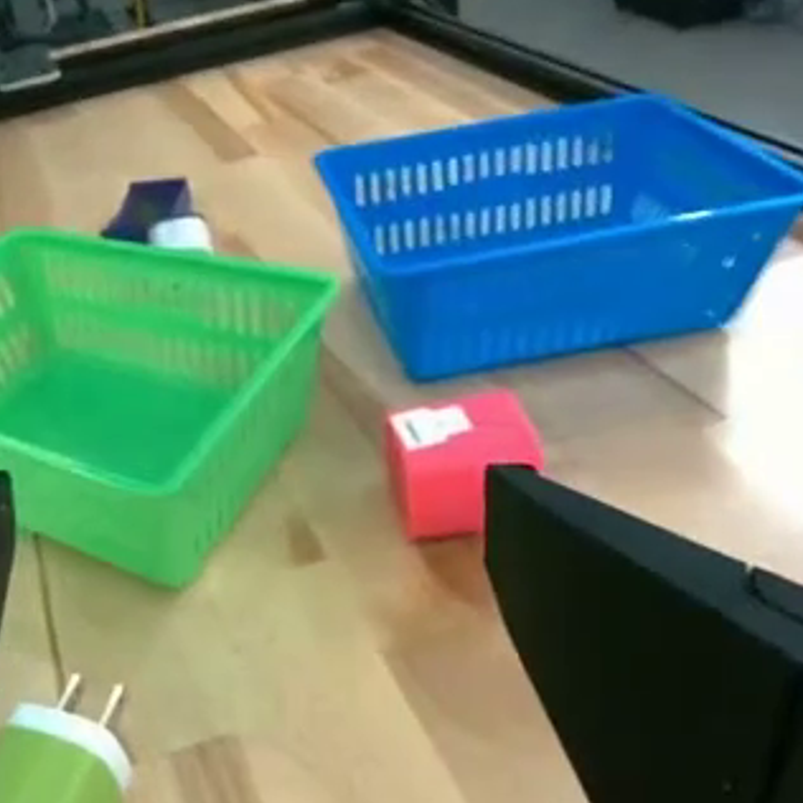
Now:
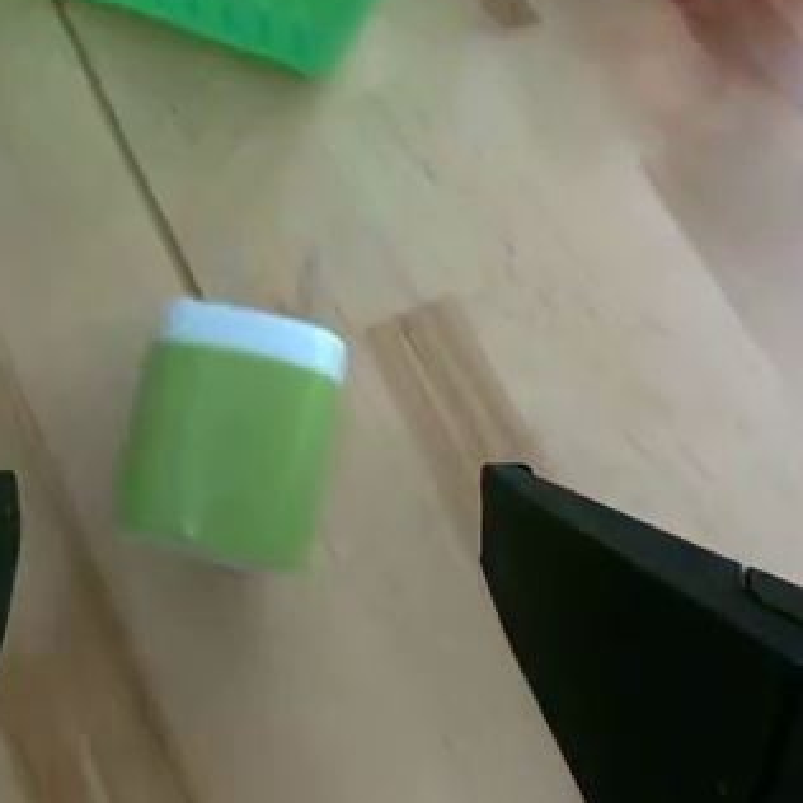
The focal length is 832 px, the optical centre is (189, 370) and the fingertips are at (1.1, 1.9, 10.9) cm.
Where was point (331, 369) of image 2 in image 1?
[103, 753]
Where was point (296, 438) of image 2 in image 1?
[65, 796]
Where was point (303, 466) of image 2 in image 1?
out of view
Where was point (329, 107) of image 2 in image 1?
[181, 609]
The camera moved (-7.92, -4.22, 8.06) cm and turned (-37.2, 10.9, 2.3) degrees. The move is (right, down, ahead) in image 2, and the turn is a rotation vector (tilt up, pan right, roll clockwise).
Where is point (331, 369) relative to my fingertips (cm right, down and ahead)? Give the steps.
In image 1: (103, 753)
Lens distortion: small
With the camera's turn undone = (103, 753) rotated by (37.2, -10.9, -2.3) degrees = (-51, 194)
Shift in x = -51 - 331 = -382 px
Pixels from centre = -51 - 189 = -240 px
Depth = (focal length × move right - pixels from centre × move ahead) / shift = (832 × (-7.92) - (-240) × 8.06) / (-382) = (-6589.44 - (-1934.4)) / (-382) = -4655.04 / (-382) = 12.2 cm
Right of the camera = (x - centre x) × depth / focal length = (331 - 189) × 12.2 / 832 = 2.1 cm
Down from the camera = (y - centre y) × depth / focal length = (369 - 370) × 12.2 / 832 = 0.0 cm
Offset = (right, down, depth) - fingertips = (2.1, 0.0, 12.2) - (1.1, 1.9, 10.9) = (1.0, -1.9, 1.3) cm
Is that point where the fingertips would close? no
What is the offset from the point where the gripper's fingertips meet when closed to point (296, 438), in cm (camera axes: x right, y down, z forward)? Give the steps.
In image 1: (65, 796)
Lens distortion: small
With the camera's turn undone = (65, 796) rotated by (37.2, -10.9, -2.3) degrees = (-82, 233)
Shift in x = -82 - 296 = -378 px
Pixels from centre = -82 - 189 = -271 px
Depth = (focal length × move right - pixels from centre × move ahead) / shift = (832 × (-7.92) - (-271) × 8.06) / (-378) = (-6589.44 - (-2184.26)) / (-378) = -4405.18 / (-378) = 11.7 cm
Right of the camera = (x - centre x) × depth / focal length = (296 - 189) × 11.7 / 832 = 1.5 cm
Down from the camera = (y - centre y) × depth / focal length = (438 - 370) × 11.7 / 832 = 1.0 cm
Offset = (right, down, depth) - fingertips = (1.5, 1.0, 11.7) - (1.1, 1.9, 10.9) = (0.4, -0.9, 0.8) cm
Is that point where the fingertips would close? maybe
